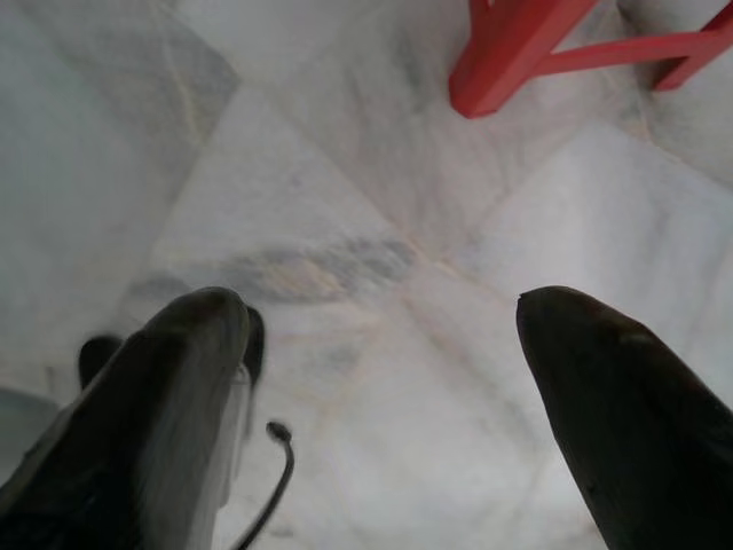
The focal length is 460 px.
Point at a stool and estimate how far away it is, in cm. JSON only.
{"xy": [514, 52], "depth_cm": 47.7}
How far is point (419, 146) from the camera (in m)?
0.64
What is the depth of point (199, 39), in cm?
61.9
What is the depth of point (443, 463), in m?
0.65
